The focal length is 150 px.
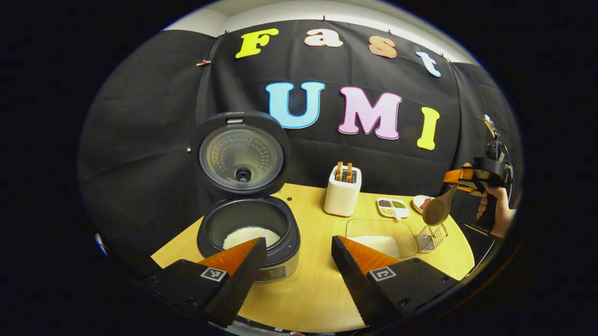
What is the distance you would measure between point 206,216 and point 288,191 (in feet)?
1.616

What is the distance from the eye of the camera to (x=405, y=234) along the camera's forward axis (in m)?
0.402

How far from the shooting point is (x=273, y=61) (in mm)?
636

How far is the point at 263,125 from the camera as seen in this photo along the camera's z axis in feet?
0.894

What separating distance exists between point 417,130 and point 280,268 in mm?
953

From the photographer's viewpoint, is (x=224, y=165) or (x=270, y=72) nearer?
(x=224, y=165)

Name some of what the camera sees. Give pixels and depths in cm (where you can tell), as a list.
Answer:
- clear tray (381, 233)
- wooden spoon (437, 210)
- wire chopstick holder (430, 236)
- toaster (342, 195): 51.8 cm
- rice cooker (247, 233): 37.4 cm

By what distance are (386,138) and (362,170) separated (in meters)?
0.246

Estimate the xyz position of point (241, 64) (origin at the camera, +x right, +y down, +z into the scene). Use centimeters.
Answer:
(-37.2, -77.1, 66.3)

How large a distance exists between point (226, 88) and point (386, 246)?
3.947ft

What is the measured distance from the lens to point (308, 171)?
84.8 centimetres

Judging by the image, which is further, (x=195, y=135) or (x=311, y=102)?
(x=311, y=102)

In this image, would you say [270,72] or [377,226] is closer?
[377,226]

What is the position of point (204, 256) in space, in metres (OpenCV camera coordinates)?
(-0.177, 0.181, 0.190)

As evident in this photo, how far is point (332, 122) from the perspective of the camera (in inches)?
28.51

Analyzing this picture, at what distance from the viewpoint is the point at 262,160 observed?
347 mm

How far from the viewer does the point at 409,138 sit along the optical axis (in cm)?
66.4

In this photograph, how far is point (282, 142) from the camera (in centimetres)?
30.8
